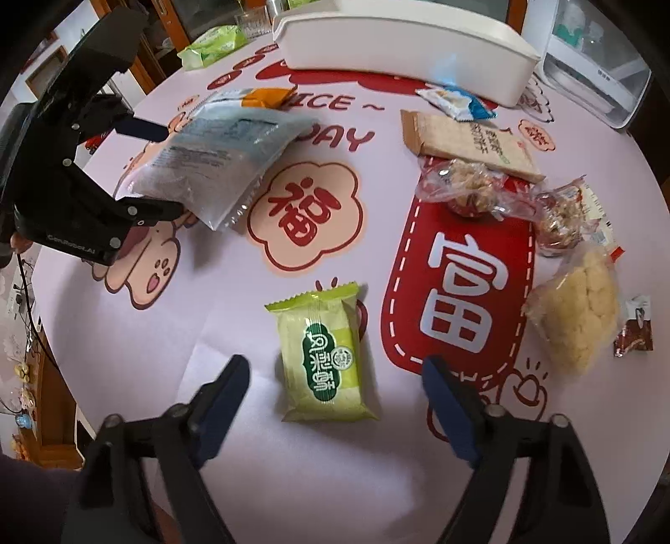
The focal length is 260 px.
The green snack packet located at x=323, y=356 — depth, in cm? 11.7
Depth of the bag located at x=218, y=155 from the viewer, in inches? 6.1
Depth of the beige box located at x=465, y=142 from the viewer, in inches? 6.1
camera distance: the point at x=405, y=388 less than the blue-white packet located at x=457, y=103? yes
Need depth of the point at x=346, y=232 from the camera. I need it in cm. 15.5
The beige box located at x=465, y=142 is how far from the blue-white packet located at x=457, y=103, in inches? 2.1
